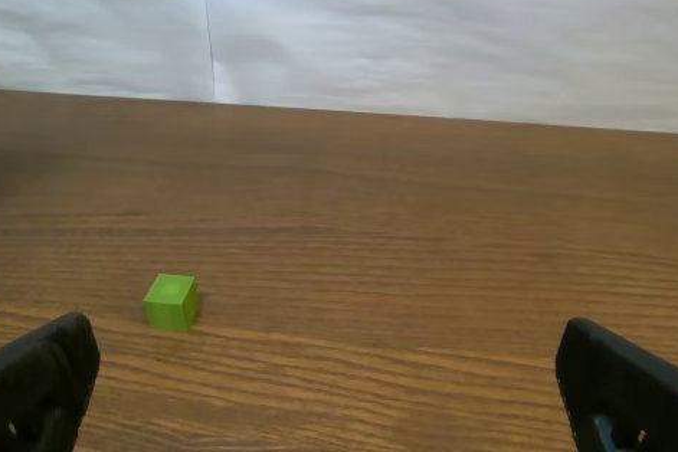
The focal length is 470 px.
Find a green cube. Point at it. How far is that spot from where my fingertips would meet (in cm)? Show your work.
Where the fingertips would meet: at (326, 342), depth: about 9.9 cm
Green cube: at (172, 300), depth: about 30.8 cm
Ahead = object depth - fingertip depth = 30.8 - 9.9 = 20.9 cm
Right of the fingertips: about -10.0 cm
Down from the fingertips: about 3.6 cm
Total distance = sqrt(ahead^2 + right^2 + down^2) = sqrt(20.9^2 + (-10.0)^2 + 3.6^2) = 23.4 cm
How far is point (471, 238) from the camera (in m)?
0.41
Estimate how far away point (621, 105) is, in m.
0.60
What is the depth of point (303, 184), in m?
0.48
